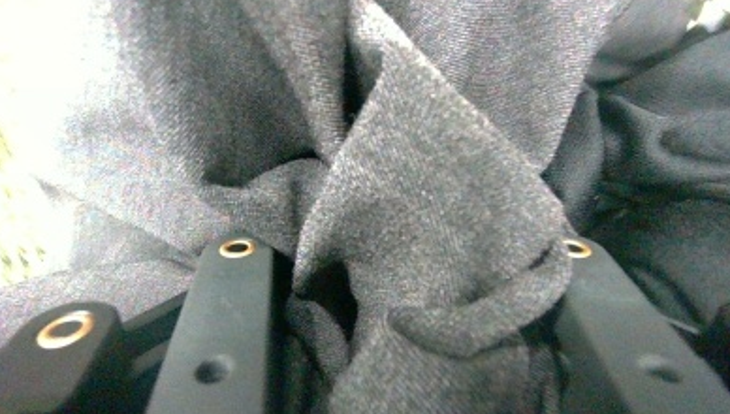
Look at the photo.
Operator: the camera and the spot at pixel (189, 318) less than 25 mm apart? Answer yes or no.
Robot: No.
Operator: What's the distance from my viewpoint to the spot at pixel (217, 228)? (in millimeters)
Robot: 89 mm.
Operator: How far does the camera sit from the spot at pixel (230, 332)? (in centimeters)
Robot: 5.9 cm.
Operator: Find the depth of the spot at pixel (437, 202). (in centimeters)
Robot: 7.0 cm.
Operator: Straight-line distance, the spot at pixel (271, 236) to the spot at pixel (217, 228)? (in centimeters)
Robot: 1.5 cm.
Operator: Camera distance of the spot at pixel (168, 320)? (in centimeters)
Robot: 7.3 cm.
